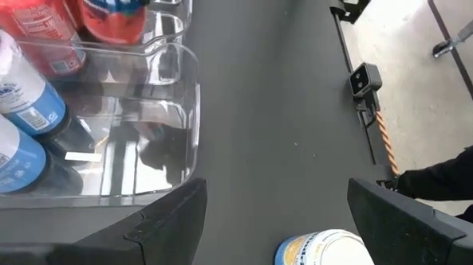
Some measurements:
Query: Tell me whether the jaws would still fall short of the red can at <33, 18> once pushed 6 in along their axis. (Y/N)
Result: Y
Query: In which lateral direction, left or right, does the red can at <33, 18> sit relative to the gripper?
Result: left
